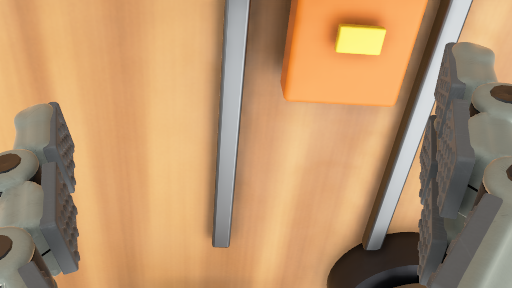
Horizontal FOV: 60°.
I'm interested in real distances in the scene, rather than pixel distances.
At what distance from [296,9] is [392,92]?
0.205ft

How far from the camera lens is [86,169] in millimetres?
262

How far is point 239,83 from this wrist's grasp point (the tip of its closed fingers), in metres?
0.082

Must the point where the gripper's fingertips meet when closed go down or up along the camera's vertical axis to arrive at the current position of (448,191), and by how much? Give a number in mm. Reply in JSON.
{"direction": "down", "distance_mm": 20}

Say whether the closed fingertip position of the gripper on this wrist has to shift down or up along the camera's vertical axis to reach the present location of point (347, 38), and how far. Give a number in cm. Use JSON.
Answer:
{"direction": "up", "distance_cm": 3.5}

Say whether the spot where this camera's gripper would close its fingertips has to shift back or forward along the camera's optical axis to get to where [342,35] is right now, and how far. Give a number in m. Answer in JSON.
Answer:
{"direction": "forward", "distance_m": 0.041}

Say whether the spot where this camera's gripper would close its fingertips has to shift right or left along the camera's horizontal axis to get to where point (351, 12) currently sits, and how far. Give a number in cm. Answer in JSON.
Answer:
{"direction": "right", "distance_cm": 4.3}

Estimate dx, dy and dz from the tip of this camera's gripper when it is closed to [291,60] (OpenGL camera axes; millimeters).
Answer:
(18, 28, -54)

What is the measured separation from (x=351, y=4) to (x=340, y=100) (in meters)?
0.046

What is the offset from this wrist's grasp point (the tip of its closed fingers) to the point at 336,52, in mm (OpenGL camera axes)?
(38, 31, -52)

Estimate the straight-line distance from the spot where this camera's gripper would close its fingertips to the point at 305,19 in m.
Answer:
0.065

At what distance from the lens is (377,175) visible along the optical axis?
0.278 meters

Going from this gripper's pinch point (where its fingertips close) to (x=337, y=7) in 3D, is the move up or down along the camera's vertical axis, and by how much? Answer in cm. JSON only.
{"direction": "up", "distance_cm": 4.8}

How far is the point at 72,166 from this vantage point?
135mm

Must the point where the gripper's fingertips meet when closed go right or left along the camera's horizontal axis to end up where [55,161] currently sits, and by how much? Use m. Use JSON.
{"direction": "left", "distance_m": 0.054}

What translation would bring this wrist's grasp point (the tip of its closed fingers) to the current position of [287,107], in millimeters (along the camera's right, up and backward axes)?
(20, 11, -100)

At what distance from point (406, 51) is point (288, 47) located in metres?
0.053

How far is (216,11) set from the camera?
21.2 cm

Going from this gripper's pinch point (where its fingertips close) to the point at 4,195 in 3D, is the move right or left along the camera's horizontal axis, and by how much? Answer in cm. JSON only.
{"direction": "left", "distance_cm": 6.0}

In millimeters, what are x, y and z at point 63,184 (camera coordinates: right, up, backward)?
(-51, -11, -117)
